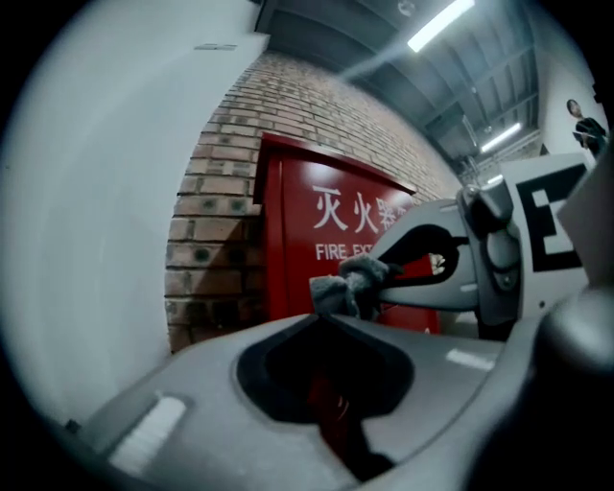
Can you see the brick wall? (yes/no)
Yes
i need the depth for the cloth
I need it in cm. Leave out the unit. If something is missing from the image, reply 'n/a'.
10.9
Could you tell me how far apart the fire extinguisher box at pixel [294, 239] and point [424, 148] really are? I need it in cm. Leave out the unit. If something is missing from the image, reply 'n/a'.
232.7
